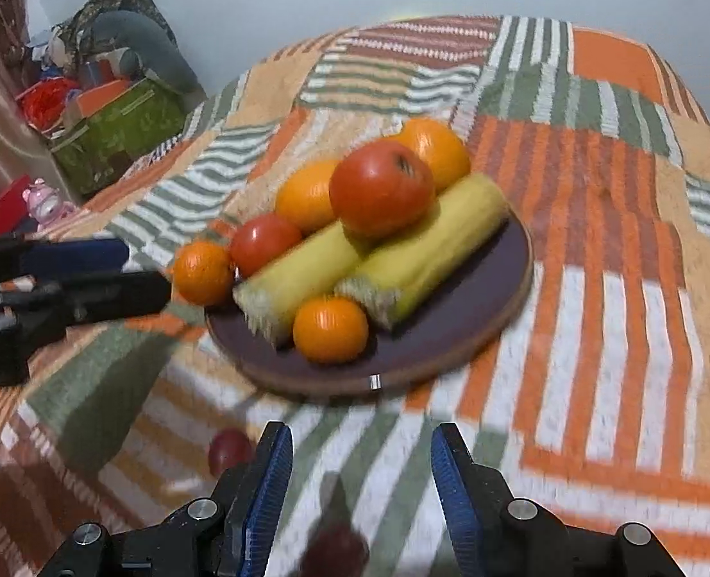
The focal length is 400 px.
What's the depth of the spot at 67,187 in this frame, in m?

1.358 m

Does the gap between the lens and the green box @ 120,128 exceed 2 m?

no

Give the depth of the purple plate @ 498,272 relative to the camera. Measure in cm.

19.7 cm

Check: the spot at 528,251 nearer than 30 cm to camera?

yes

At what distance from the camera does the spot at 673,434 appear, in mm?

121 mm

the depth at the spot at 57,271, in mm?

153 mm

